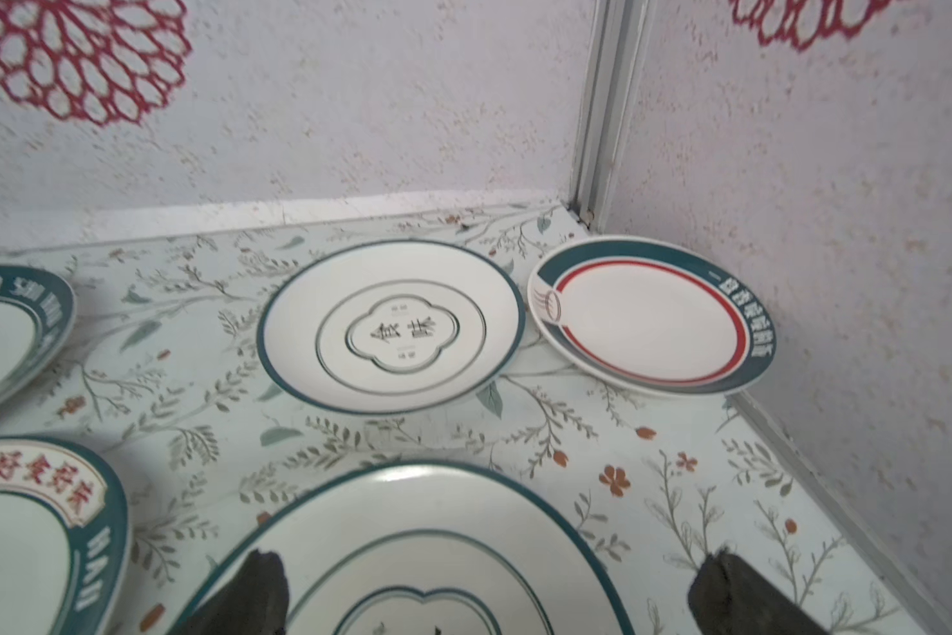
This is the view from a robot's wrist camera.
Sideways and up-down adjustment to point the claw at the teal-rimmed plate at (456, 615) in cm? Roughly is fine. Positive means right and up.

(-2, -10)

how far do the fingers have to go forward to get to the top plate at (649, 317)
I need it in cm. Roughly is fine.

24

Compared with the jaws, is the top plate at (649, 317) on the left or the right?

right

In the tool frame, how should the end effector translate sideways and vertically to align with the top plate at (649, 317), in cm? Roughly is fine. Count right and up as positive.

(12, -5)

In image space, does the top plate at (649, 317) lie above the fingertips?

yes

